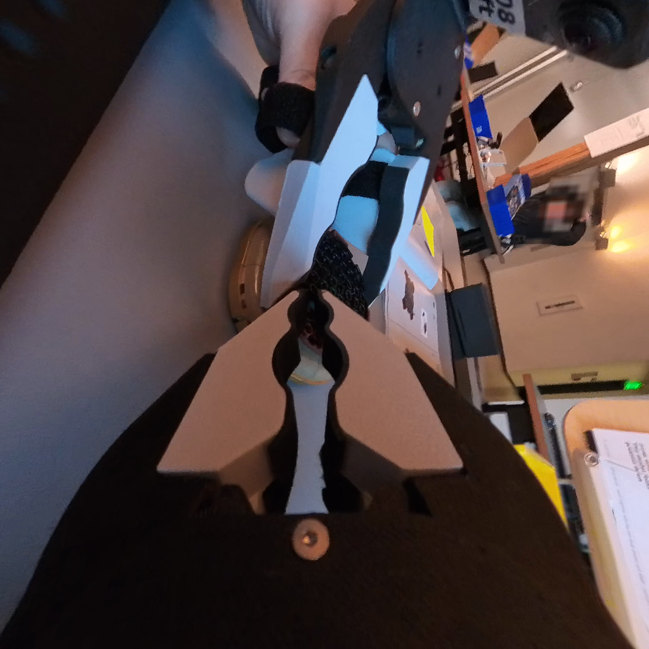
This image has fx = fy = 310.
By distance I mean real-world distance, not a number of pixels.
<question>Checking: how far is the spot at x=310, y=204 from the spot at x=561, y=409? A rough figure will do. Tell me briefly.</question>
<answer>Around 4.75 m, point to point.</answer>
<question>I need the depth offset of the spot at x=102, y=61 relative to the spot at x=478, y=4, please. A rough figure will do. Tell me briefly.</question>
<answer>Around -0.03 m, I think.</answer>
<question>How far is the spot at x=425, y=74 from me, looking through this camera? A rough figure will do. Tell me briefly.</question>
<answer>0.15 m or so.</answer>
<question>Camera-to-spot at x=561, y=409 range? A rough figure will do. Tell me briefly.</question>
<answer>Somewhere near 3.82 m.</answer>
